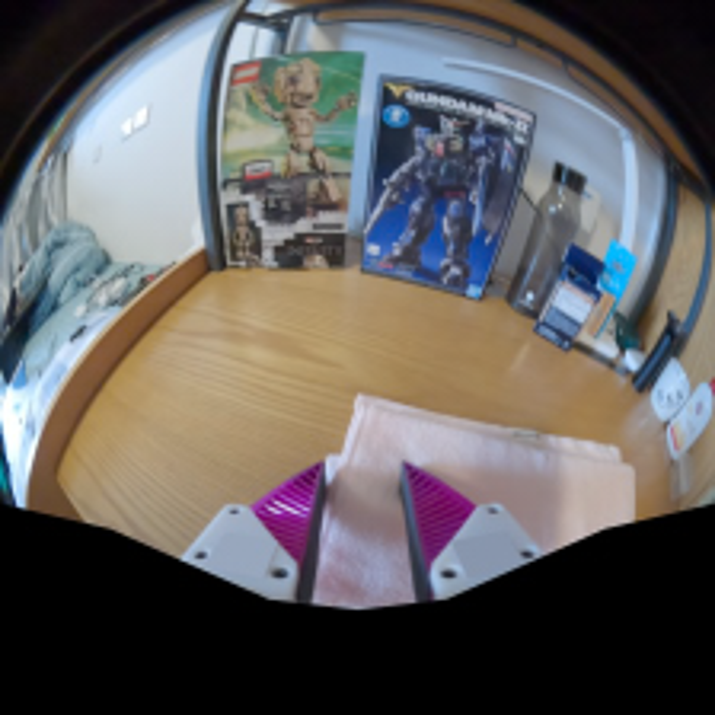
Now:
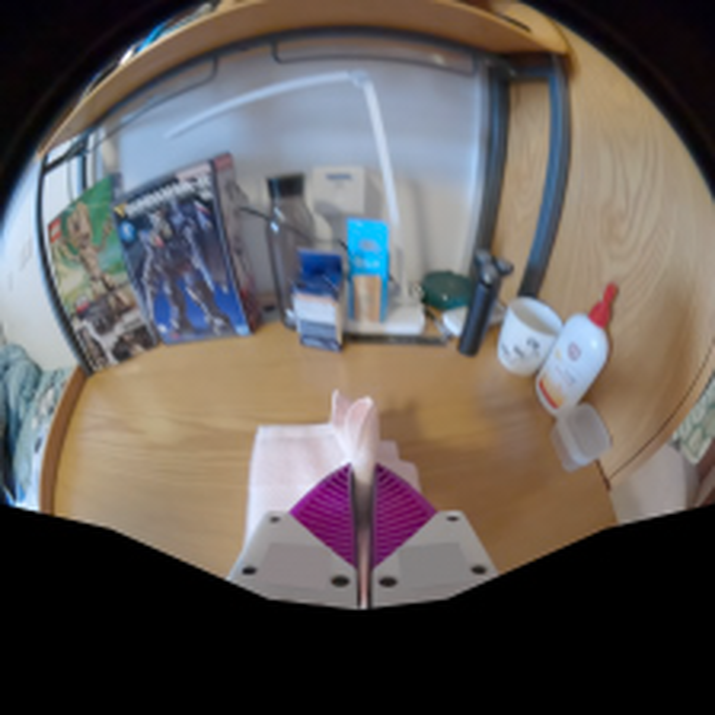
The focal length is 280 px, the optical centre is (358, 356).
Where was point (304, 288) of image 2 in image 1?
[573, 279]
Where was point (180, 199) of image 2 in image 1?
[489, 125]
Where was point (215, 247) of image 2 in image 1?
[505, 192]
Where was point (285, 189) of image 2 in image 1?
[570, 181]
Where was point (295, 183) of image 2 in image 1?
[579, 181]
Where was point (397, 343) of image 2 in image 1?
[597, 360]
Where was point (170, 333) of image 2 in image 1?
[380, 259]
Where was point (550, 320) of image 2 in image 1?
[683, 382]
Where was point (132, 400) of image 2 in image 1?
[310, 318]
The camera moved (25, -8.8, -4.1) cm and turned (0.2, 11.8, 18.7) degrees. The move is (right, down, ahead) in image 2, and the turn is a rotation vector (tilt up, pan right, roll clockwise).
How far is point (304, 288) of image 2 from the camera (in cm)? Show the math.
Same point in image 1: (573, 279)
Lens distortion: too large to triangulate
Depth by eye ≈ 36.8 cm
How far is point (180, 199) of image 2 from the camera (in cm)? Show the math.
Same point in image 1: (489, 125)
Lens distortion: too large to triangulate
Depth by eye ≈ 26.7 cm
